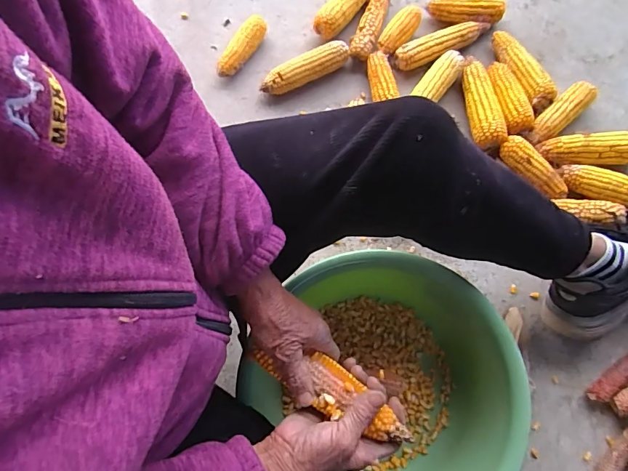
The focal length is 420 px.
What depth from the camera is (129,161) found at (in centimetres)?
20.2

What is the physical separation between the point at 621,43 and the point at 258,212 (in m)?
0.82

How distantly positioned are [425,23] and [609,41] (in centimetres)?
34.1

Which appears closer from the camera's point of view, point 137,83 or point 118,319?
point 118,319

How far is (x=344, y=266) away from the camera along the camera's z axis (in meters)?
0.56

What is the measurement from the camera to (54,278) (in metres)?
0.19

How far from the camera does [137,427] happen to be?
8.21 inches

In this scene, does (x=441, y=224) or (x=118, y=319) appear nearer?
(x=118, y=319)

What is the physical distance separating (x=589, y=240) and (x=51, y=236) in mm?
592

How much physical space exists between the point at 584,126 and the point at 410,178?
552 millimetres

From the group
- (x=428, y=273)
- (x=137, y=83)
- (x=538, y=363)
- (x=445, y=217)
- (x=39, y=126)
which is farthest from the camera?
(x=538, y=363)

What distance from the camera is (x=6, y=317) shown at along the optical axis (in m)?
0.17

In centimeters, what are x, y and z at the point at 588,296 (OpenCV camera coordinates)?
(36.7, 8.1, 55.7)

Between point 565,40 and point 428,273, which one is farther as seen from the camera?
point 565,40

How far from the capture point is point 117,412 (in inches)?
8.09

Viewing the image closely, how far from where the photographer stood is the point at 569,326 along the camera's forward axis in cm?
59.4

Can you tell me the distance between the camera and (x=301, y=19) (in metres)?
0.81

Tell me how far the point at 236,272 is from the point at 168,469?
6.55 inches

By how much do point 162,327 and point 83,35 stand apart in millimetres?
166

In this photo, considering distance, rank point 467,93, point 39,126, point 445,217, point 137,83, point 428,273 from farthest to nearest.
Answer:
point 467,93 → point 428,273 → point 445,217 → point 137,83 → point 39,126

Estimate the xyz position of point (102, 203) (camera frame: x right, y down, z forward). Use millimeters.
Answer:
(-101, -15, 198)

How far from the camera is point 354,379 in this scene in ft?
1.41

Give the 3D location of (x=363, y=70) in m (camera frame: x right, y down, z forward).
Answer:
(0.091, -0.307, 0.775)
